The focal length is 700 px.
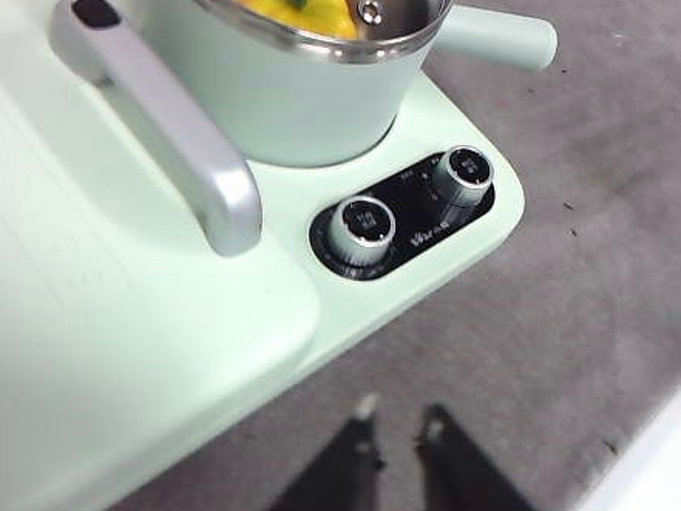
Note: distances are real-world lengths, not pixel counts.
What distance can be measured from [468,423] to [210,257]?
0.188 m

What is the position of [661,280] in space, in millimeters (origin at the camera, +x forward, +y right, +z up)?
(509, 241, -19)

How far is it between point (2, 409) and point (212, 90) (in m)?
0.178

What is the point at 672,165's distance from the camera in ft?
1.930

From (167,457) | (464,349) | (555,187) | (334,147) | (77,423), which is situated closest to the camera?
(77,423)

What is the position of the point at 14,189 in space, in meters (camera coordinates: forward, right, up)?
(0.305, -0.134, 0.027)

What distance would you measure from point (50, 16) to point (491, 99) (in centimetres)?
33.8

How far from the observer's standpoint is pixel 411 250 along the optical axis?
37.9cm

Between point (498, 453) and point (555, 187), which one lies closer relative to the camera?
point (498, 453)

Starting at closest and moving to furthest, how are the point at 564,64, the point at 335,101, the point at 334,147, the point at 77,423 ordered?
1. the point at 77,423
2. the point at 335,101
3. the point at 334,147
4. the point at 564,64

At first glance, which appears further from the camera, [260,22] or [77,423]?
[260,22]

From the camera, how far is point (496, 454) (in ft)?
1.305

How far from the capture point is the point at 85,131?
1.072 ft

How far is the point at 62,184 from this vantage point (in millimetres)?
310

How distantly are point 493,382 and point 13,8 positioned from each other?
326 millimetres

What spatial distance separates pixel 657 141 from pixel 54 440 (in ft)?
1.764

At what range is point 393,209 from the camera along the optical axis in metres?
0.393

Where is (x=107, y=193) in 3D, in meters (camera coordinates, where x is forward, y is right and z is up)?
(0.312, -0.100, 0.027)

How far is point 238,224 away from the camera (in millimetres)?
297

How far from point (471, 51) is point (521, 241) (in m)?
0.142

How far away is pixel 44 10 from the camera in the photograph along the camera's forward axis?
1.183 ft

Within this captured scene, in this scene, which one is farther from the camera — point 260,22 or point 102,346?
point 260,22

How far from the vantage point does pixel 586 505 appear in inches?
16.07
